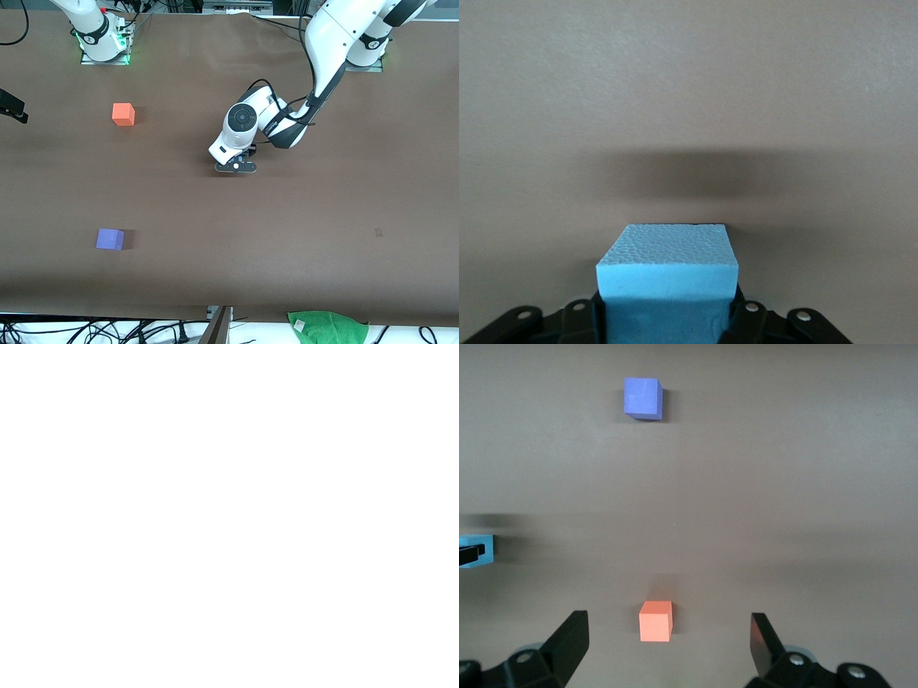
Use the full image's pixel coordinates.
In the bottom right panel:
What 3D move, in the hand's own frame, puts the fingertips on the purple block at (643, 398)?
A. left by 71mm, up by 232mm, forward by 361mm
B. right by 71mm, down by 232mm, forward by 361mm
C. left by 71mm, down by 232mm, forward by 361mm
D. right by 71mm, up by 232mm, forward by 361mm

A

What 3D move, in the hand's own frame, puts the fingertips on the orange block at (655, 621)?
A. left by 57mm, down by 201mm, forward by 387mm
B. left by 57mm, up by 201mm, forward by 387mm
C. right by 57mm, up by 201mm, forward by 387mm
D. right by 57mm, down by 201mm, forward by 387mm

A

